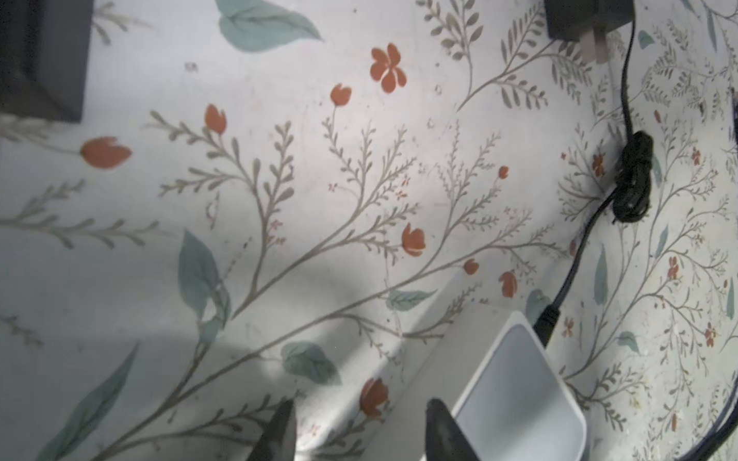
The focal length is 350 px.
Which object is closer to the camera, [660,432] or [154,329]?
[154,329]

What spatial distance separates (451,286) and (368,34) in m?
0.09

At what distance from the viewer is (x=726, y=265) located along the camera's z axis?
0.958 ft

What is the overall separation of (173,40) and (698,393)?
36.7cm

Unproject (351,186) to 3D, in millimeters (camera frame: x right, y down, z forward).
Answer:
(-6, -14, 119)

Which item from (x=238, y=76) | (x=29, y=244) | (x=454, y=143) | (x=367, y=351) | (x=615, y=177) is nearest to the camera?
(x=29, y=244)

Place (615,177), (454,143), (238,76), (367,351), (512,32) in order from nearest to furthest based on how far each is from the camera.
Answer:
1. (238,76)
2. (367,351)
3. (454,143)
4. (512,32)
5. (615,177)

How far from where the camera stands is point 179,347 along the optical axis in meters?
0.09

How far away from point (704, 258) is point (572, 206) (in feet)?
0.57

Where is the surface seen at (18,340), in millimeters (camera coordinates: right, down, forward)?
(-78, 23, 76)

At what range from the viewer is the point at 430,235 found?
5.36 inches

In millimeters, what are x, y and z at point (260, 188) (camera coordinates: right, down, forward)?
(-33, -12, 103)

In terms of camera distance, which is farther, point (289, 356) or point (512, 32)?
point (512, 32)

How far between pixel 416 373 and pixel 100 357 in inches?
3.85

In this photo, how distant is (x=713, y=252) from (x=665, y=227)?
0.274 ft

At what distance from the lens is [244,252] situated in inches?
3.96

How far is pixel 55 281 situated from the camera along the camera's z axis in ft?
0.26

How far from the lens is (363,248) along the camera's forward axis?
12.1 cm

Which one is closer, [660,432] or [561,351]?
[561,351]

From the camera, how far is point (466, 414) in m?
0.11

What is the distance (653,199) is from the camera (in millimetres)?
231

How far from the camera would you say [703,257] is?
26.9 centimetres
